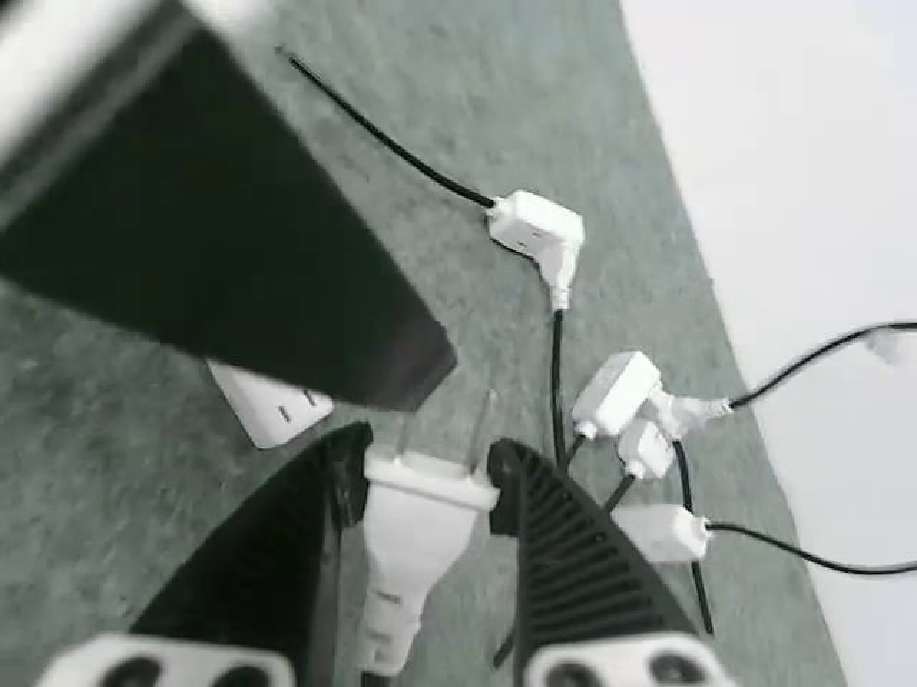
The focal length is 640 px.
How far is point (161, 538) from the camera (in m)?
0.229
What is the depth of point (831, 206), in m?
0.429
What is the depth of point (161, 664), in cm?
6.9
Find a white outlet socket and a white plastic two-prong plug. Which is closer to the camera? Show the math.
White outlet socket: at (275, 411), depth ≈ 24.3 cm
White plastic two-prong plug: at (526, 222), depth ≈ 34.0 cm
Comparison: 24.3 < 34.0
Closer to the camera: white outlet socket
